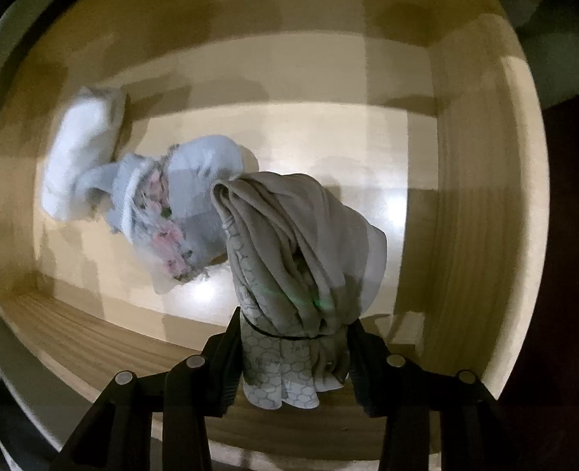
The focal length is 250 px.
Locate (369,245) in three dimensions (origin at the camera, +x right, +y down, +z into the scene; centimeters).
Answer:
(3.1, 0.4, 9.4)

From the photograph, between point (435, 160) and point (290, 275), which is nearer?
point (290, 275)

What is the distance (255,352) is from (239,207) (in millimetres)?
54

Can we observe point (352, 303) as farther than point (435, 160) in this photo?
No

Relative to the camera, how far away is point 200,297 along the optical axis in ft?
0.57

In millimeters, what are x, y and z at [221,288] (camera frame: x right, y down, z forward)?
(-48, 37, 170)

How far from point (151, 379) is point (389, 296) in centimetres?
14.5

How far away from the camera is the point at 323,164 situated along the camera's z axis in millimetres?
150

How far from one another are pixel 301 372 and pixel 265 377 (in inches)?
0.57

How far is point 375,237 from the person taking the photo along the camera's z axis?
0.311 feet

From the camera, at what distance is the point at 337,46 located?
137mm

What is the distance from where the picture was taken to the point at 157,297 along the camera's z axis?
0.592 feet

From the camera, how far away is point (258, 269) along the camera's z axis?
0.276ft

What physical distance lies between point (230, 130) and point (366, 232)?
0.12 m

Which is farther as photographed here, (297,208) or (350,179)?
(350,179)

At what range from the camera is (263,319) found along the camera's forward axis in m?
0.09

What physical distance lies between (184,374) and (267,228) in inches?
2.19

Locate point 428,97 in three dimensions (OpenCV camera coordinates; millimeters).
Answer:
(95, -97, 133)

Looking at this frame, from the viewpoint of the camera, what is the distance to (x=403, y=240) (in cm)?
14.8

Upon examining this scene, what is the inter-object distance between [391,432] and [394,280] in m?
0.12

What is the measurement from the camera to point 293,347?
86mm
